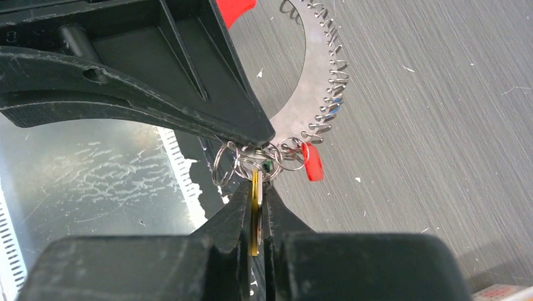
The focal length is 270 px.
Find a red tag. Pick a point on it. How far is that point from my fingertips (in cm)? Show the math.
Where the fingertips would meet: at (257, 186), depth ≈ 14.9 cm
Red tag: at (312, 156), depth ≈ 14.5 cm
Ahead = object depth − fingertip depth = 14.5 − 14.9 = -0.4 cm
Right of the fingertips ≈ 2.9 cm
Down from the fingertips ≈ -1.7 cm
Distance = √(ahead² + right² + down²) = √((-0.4)² + 2.9² + (-1.7)²) = 3.4 cm
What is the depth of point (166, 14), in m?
0.119
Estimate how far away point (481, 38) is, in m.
0.532
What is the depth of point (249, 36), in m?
0.552
